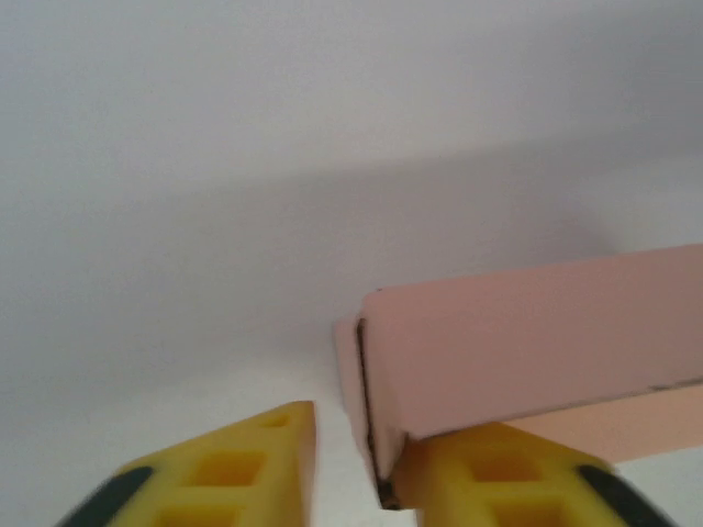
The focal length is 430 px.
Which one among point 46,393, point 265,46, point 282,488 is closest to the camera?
point 282,488

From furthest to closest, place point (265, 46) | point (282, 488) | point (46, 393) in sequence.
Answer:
point (265, 46)
point (46, 393)
point (282, 488)

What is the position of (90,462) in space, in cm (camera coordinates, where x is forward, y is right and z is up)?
(17.5, -10.6, -8.2)

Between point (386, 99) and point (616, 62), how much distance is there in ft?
0.45

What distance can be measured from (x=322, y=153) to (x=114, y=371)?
136mm

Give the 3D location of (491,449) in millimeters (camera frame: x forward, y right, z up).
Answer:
(70, 24, -31)

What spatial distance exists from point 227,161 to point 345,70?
7.7cm

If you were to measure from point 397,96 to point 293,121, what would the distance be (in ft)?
0.18

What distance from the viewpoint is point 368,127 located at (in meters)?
0.22

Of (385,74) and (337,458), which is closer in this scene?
(337,458)

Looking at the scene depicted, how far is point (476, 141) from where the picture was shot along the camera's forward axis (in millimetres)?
221

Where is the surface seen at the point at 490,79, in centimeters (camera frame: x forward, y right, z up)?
(22.9, 7.6, 9.8)

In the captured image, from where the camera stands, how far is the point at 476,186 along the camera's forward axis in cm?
21.7

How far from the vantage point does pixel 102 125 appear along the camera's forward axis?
0.20 m

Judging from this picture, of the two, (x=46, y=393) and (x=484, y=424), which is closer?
(x=484, y=424)

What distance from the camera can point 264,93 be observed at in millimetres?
214

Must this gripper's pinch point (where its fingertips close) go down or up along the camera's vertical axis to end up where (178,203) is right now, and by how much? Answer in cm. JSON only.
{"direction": "up", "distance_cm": 6.2}

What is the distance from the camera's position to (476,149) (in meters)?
0.22

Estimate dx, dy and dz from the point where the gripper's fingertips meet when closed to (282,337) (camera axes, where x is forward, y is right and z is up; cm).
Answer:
(9.9, -3.1, 0.1)

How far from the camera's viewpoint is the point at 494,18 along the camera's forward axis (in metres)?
0.24

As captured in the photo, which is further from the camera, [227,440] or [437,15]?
[437,15]

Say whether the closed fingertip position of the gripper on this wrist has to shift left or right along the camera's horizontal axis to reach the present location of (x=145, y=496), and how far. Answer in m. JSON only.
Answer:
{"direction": "left", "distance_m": 0.029}

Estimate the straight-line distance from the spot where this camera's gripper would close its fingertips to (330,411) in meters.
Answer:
0.10

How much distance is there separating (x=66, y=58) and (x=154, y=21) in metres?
0.05

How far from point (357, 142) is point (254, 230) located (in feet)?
0.22

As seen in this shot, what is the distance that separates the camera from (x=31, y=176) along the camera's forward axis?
19.4 cm

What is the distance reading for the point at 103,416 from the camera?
0.587ft
